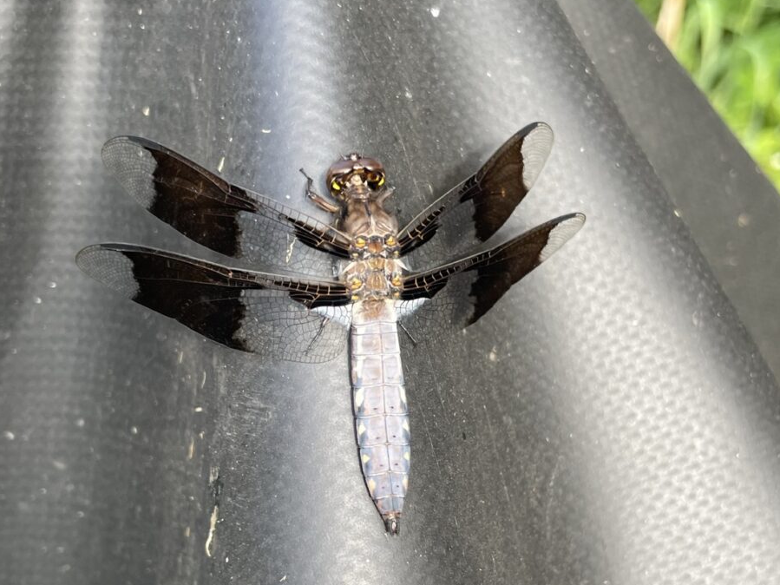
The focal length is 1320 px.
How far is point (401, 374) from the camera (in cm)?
15.3
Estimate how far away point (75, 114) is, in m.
0.15
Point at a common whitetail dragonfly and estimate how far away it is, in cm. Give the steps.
Location: (331, 272)
Edges: (81, 252), (544, 260)
Apparent size = √((544 - 81)² + (260 - 252)²) = 463 px
Actual size ≈ 5.5 cm
Depth = focal length × actual size / apparent size = 1320 × 5.5 / 463 = 15.7 cm
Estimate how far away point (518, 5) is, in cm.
16.0
